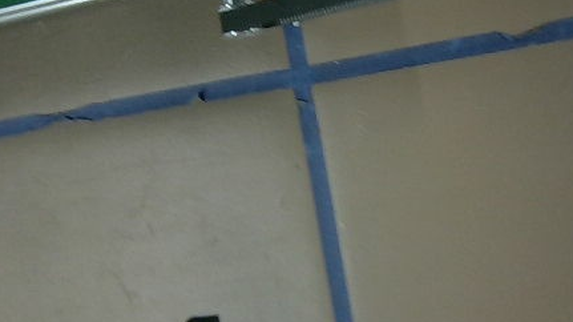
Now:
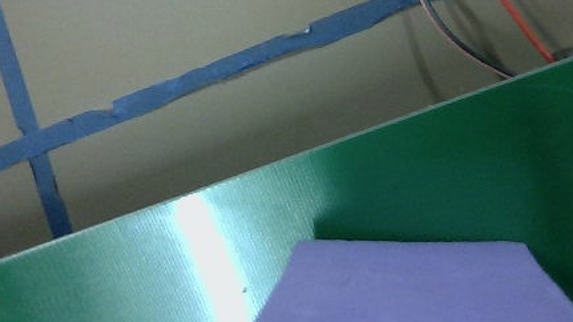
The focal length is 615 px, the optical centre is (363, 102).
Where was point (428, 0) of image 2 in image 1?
out of view
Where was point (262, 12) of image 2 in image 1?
out of view
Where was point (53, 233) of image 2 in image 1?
out of view
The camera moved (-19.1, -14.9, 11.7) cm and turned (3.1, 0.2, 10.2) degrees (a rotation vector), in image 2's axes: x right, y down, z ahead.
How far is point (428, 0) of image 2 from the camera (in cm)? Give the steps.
Same point in image 1: out of view, so can't triangulate
Depth ≈ 23.1 cm
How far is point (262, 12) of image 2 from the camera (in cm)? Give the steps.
Same point in image 1: out of view, so can't triangulate
Depth ≈ 24.4 cm
